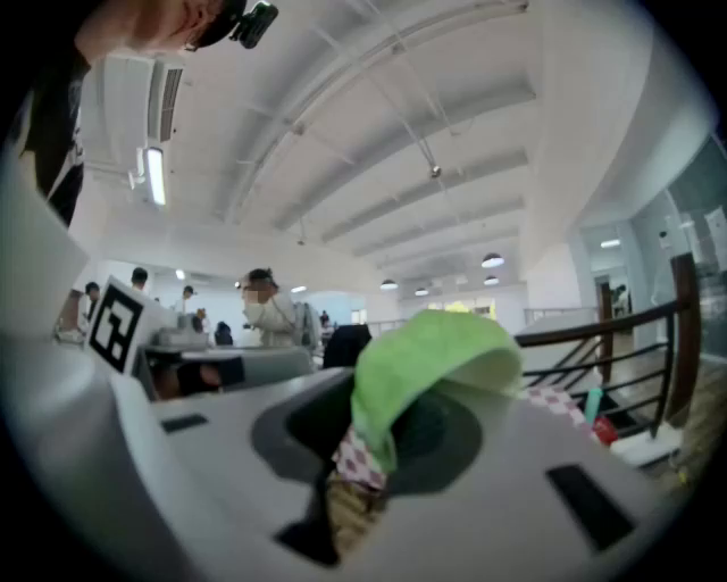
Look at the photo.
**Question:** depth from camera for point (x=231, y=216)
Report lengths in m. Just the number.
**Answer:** 3.21

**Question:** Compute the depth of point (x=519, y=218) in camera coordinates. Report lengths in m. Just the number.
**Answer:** 3.92

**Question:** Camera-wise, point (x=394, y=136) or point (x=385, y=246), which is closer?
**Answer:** point (x=394, y=136)

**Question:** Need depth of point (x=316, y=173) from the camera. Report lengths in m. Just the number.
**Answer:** 2.80

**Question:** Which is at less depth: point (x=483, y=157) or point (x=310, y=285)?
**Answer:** point (x=483, y=157)

